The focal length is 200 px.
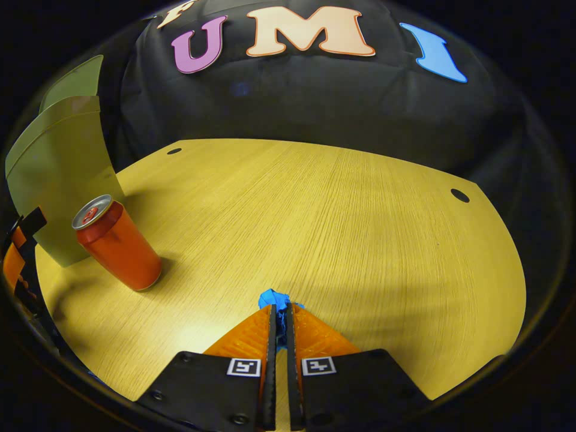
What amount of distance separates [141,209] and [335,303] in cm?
37.2

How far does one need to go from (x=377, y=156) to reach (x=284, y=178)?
0.294 metres

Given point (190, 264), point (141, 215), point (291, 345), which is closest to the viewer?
point (291, 345)

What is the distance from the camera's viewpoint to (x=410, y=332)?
0.121 meters

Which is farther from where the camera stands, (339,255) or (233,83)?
(233,83)

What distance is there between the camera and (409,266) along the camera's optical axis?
0.183m

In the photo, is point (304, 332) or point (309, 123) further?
point (309, 123)

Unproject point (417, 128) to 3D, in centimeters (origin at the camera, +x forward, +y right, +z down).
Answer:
(36.1, 34.5, -26.5)

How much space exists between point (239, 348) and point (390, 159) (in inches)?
22.31

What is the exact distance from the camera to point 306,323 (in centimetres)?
10.3

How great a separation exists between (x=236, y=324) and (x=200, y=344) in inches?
1.69

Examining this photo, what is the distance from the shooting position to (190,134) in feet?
2.174

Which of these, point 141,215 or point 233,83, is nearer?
point 141,215

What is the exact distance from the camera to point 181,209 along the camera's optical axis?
28.9cm

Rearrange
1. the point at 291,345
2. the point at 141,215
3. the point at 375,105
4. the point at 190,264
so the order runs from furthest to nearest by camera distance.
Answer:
the point at 375,105, the point at 141,215, the point at 190,264, the point at 291,345

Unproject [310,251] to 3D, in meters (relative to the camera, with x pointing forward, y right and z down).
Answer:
(0.212, 0.026, 0.045)

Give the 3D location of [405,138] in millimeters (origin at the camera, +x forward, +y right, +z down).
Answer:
(400, 320, -239)

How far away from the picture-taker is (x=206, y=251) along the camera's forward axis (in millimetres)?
212

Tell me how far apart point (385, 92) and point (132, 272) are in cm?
61.7

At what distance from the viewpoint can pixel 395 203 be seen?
0.951 ft

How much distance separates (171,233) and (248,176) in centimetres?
20.1

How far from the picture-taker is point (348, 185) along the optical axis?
13.39 inches

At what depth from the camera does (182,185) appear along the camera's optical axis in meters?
0.358
